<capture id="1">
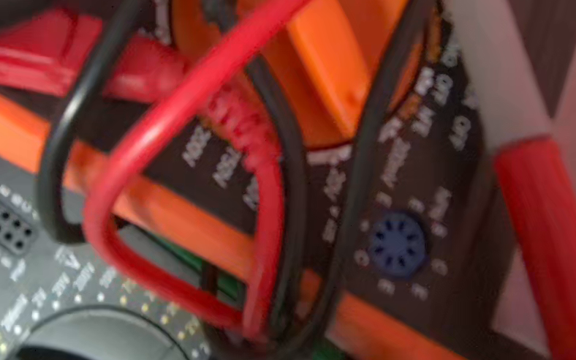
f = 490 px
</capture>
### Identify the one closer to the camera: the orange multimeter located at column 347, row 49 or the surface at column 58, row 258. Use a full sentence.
Measured from the camera, the closer of the orange multimeter located at column 347, row 49 and the surface at column 58, row 258 is the orange multimeter located at column 347, row 49.

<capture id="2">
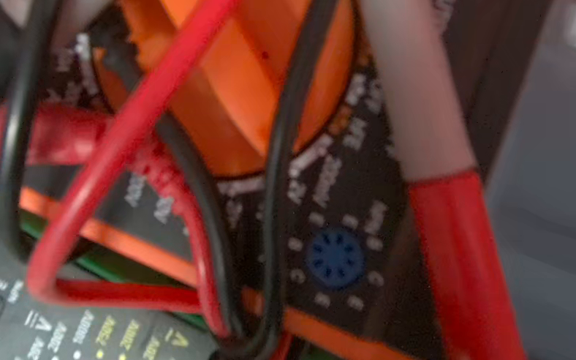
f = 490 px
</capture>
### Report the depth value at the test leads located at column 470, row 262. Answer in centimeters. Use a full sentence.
The distance from the camera to the test leads located at column 470, row 262 is 6.7 centimetres.

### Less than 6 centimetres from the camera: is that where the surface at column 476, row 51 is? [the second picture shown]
no

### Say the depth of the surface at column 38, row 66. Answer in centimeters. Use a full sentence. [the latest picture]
The camera is separated from the surface at column 38, row 66 by 6.4 centimetres.

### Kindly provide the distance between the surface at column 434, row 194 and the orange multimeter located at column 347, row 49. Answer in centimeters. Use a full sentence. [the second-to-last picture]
The 3D distance between the surface at column 434, row 194 and the orange multimeter located at column 347, row 49 comes to 2.7 centimetres.

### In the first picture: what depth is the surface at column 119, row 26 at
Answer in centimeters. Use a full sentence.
Along the camera's viewing axis, the surface at column 119, row 26 is 6.3 centimetres out.

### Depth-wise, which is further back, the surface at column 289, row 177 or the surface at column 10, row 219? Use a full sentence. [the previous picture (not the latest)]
Comparing the surface at column 289, row 177 with the surface at column 10, row 219, the object at greater depth is the surface at column 10, row 219.

